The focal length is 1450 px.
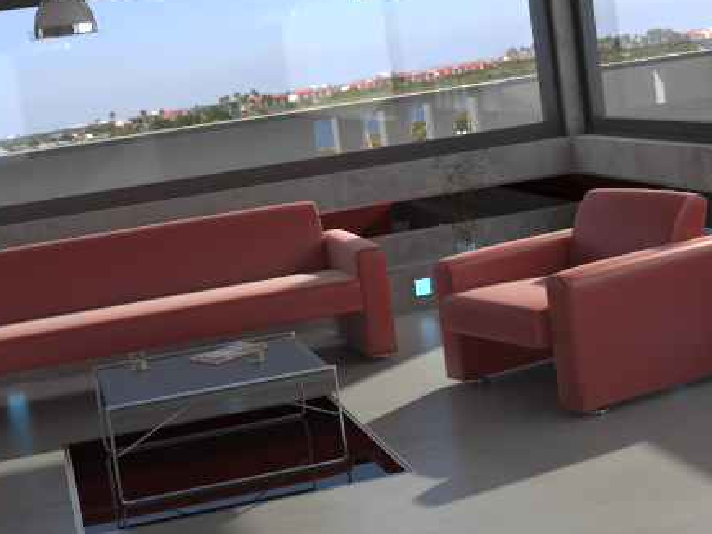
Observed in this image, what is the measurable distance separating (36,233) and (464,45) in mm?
3205

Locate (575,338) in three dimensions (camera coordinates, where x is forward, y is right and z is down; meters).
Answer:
(6.56, 0.98, 0.32)

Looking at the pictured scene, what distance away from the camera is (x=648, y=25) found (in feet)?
29.9

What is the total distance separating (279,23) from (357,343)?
247 cm

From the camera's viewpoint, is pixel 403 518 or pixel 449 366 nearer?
pixel 403 518

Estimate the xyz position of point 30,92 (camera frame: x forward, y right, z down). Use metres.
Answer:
(9.44, -2.14, -1.14)

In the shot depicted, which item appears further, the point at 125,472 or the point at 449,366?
the point at 449,366

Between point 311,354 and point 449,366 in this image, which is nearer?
point 311,354

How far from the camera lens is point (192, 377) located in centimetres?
665

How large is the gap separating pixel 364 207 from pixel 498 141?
1084 mm

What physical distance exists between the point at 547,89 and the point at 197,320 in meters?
3.51

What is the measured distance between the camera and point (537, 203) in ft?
33.5

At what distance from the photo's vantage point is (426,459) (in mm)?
6368

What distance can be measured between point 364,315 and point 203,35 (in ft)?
8.21

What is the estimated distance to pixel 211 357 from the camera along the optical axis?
6.96 meters

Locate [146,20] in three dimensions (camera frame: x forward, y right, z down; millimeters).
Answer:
(9558, -1394, -1638)

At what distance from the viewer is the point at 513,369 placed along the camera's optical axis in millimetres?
7773

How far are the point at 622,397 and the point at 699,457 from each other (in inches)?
33.1

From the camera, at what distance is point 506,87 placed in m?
10.2

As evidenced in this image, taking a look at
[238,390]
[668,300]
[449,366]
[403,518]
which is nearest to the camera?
[403,518]

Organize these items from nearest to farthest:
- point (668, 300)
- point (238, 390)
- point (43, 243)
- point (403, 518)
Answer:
point (403, 518), point (238, 390), point (668, 300), point (43, 243)

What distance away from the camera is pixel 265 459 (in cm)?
671

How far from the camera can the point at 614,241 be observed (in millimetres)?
7380
